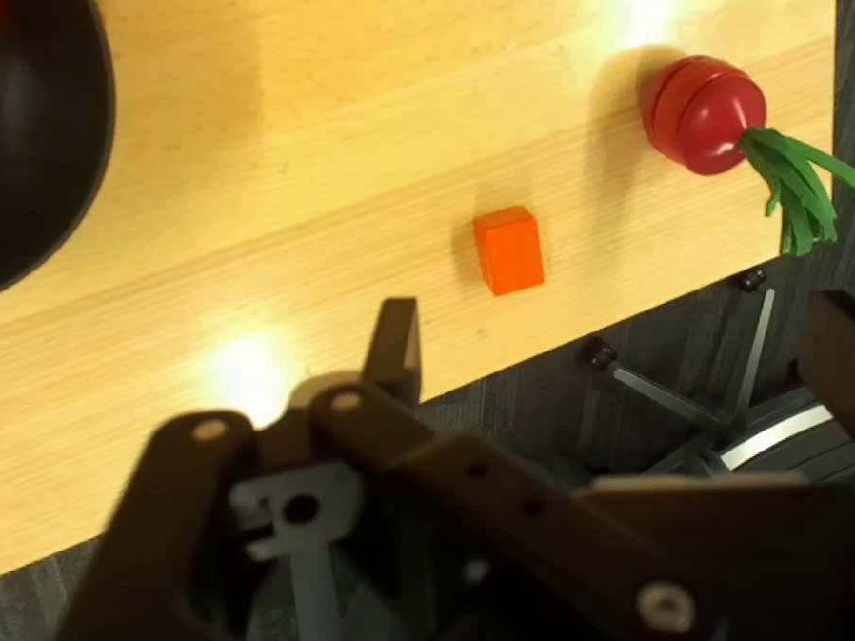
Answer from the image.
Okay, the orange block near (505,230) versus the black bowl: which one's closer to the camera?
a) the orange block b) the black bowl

b) the black bowl

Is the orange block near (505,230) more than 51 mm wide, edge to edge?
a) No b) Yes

a) No

